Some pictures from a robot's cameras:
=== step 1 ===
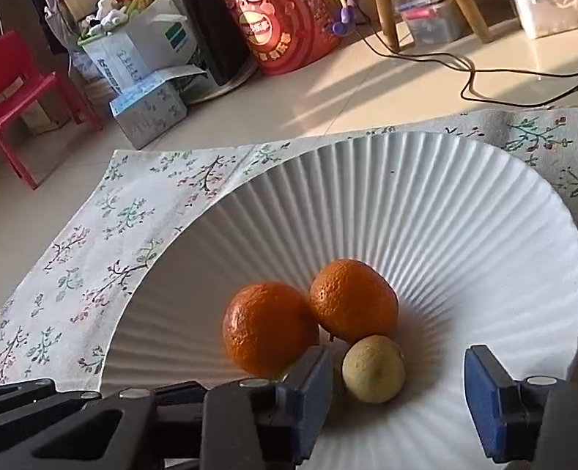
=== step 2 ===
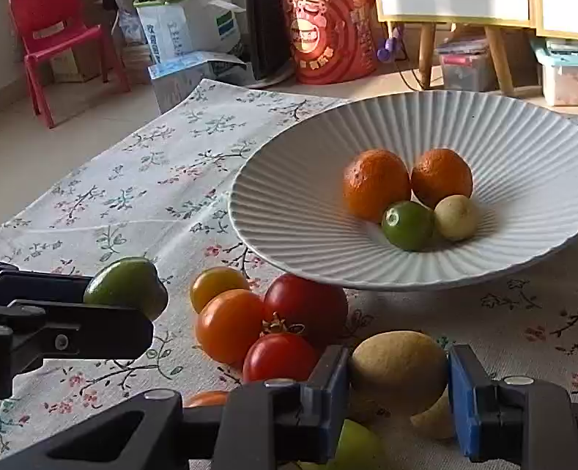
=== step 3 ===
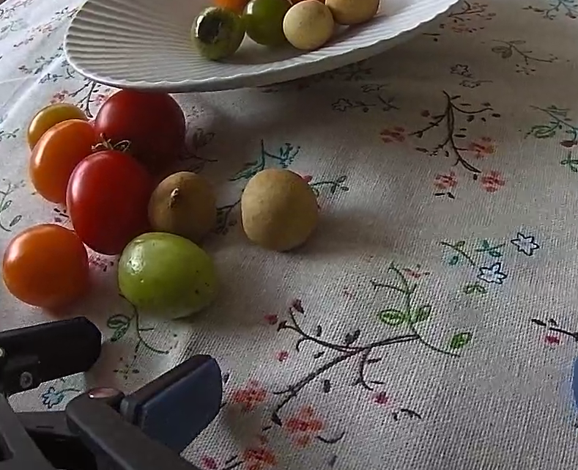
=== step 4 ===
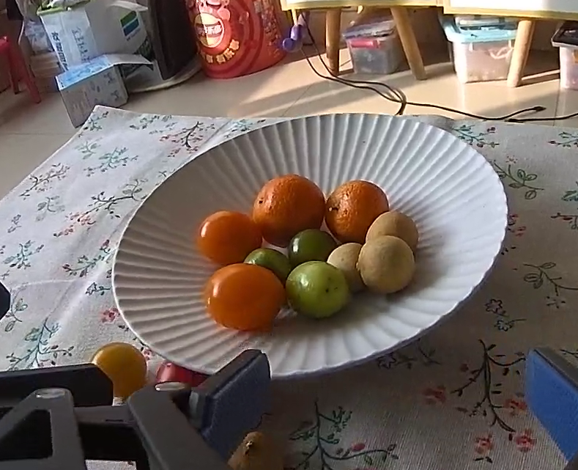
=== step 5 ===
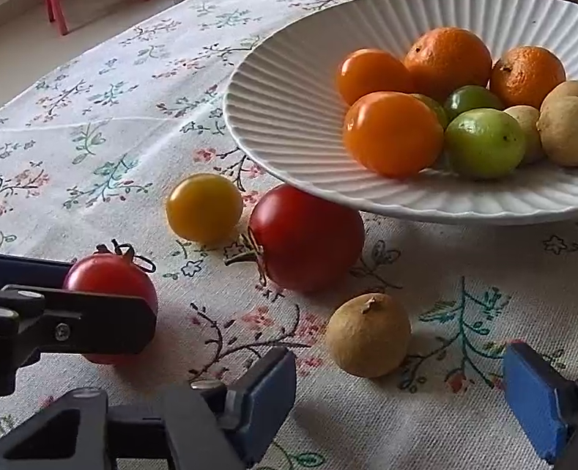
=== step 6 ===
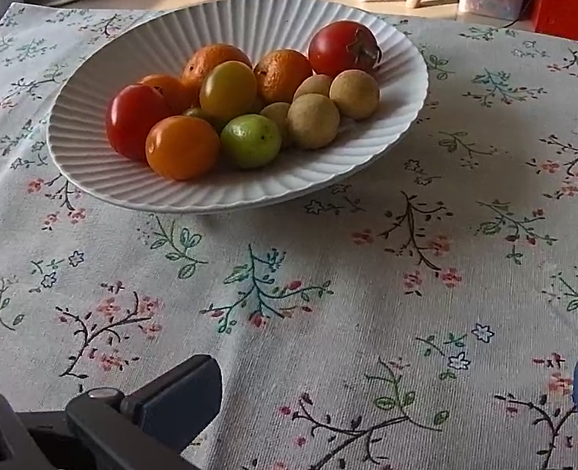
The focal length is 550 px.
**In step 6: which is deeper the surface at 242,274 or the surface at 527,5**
The surface at 527,5

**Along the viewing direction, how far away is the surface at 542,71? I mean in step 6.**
342 millimeters

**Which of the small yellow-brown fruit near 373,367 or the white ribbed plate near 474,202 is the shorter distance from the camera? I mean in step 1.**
The small yellow-brown fruit

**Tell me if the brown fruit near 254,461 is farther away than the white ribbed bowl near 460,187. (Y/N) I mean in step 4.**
N

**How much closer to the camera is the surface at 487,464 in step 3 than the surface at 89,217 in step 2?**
295 millimeters

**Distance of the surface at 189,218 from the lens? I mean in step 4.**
327 millimeters

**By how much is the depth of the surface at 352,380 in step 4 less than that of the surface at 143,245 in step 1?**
146 millimeters

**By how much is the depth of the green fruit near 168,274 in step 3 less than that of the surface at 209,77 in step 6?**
104 millimeters

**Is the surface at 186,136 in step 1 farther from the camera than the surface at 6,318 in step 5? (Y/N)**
Y

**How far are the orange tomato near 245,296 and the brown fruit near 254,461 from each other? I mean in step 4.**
73 millimeters

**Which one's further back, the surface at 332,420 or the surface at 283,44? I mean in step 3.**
The surface at 283,44

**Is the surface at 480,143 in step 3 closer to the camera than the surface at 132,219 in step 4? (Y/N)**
Y

